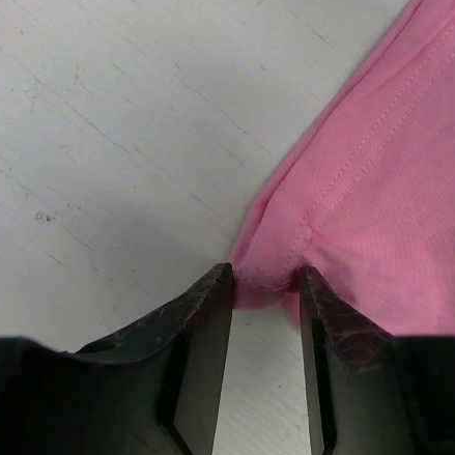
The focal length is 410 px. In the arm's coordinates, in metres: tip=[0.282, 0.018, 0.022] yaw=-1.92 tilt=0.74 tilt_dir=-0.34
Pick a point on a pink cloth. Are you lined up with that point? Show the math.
Pink cloth: pixel (449, 192)
Spot straight below the gripper: (264, 274)
Error right in the picture ≈ 0.068 m
Error up in the picture ≈ 0.030 m
Picture right, in the arm's axes = (cos(yaw), sin(yaw)) = (cos(-1.92), sin(-1.92)) = (-0.342, -0.940)
Picture up, in the arm's axes = (-sin(yaw), cos(yaw)) = (0.940, -0.342)
Move = error right × picture right + error up × picture up = 0.068 × (-0.342, -0.940) + 0.030 × (0.940, -0.342) = (0.005, -0.074) m
New position = tip + move = (0.282, 0.018) + (0.005, -0.074) = (0.287, -0.056) m
Length of the move = √(0.005² + (-0.074)²) = 0.074 m
Lined up (within 0.02 m)? 0.074 ≥ 0.02, so no
